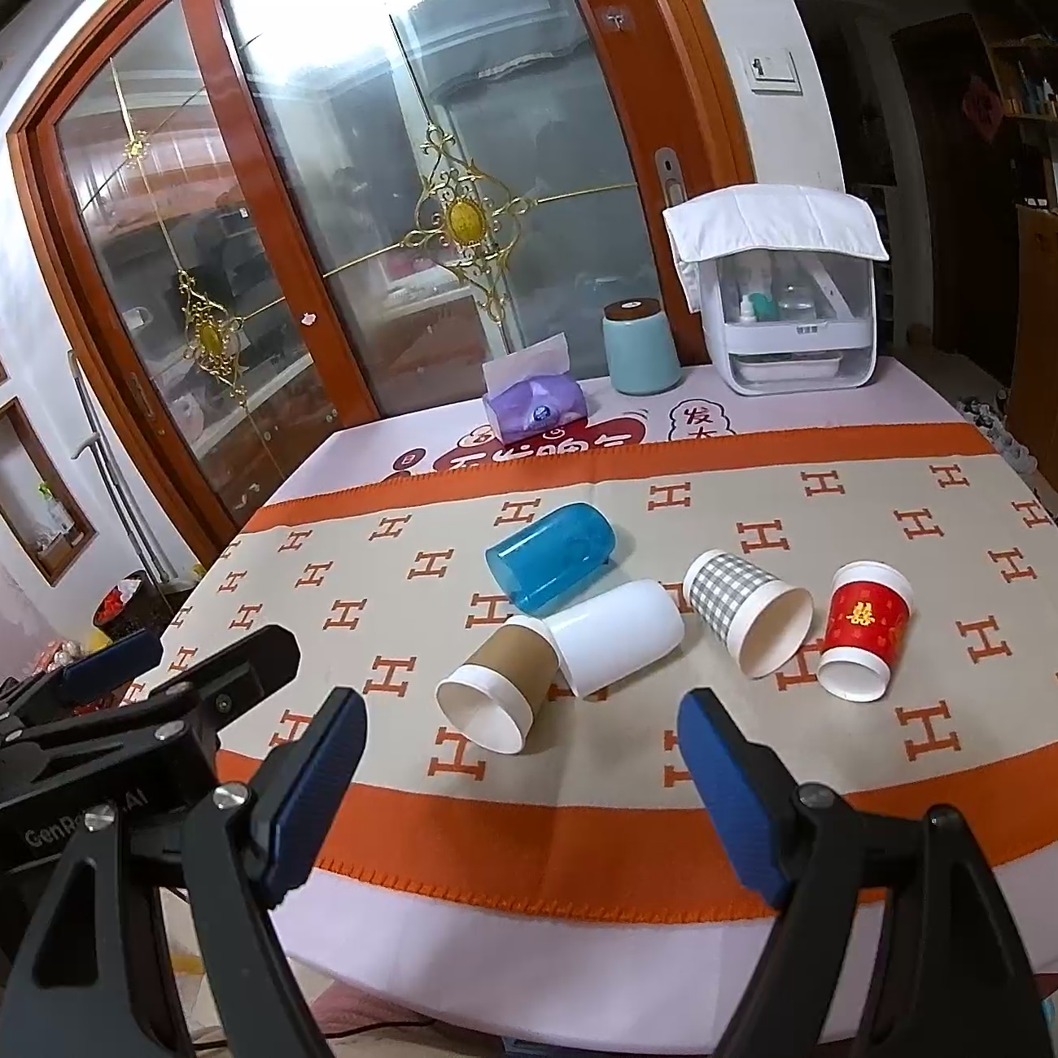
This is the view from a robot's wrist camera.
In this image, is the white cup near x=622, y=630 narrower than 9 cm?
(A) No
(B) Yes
B
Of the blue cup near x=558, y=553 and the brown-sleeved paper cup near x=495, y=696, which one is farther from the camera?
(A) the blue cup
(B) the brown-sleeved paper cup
A
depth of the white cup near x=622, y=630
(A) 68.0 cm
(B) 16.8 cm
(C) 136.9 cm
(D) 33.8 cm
D
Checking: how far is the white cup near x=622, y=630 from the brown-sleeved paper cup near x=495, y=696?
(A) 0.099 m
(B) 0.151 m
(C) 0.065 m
A
